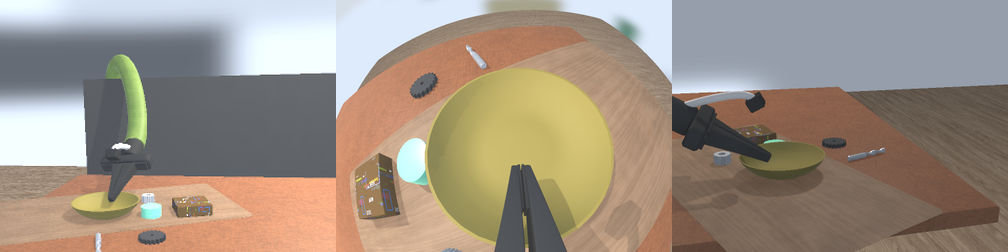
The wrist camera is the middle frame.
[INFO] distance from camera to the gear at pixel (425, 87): 18 cm
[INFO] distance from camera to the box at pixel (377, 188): 9 cm
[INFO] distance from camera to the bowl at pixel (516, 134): 13 cm
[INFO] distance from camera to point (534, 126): 13 cm
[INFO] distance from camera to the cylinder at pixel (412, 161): 11 cm
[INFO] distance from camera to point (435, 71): 21 cm
